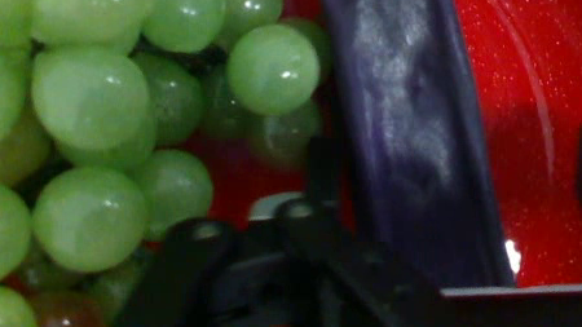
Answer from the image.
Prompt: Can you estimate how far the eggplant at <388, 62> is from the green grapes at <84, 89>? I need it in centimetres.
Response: 6.7 centimetres

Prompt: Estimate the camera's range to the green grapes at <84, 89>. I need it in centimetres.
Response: 14.2 centimetres

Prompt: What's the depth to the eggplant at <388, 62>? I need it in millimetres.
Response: 177 millimetres

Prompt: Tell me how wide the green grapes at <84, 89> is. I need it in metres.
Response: 0.021 metres

